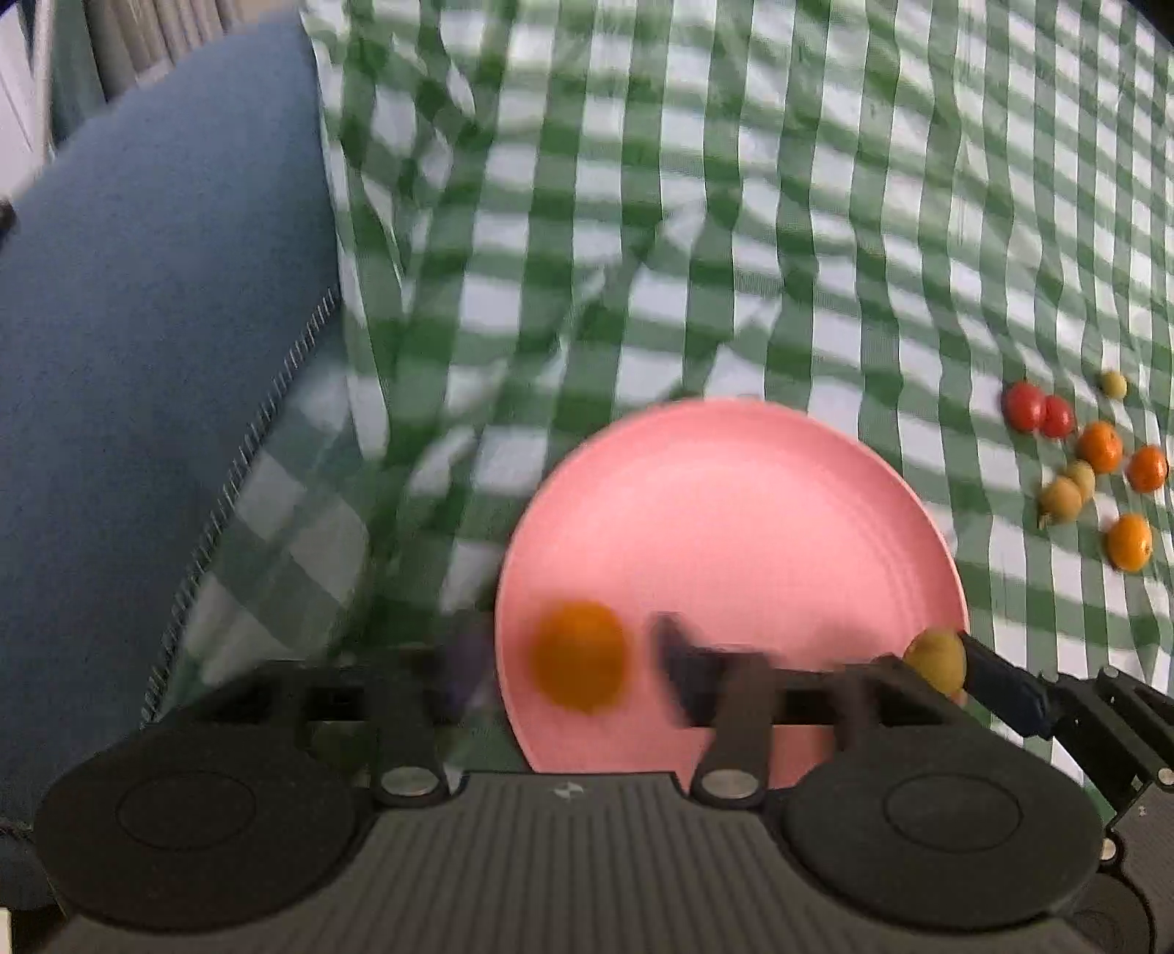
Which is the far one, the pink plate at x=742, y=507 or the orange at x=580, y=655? pink plate
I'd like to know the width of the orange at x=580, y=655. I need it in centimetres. 4.1
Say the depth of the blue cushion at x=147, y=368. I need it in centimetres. 14.2
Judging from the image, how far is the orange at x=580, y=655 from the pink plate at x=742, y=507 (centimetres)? 10.2
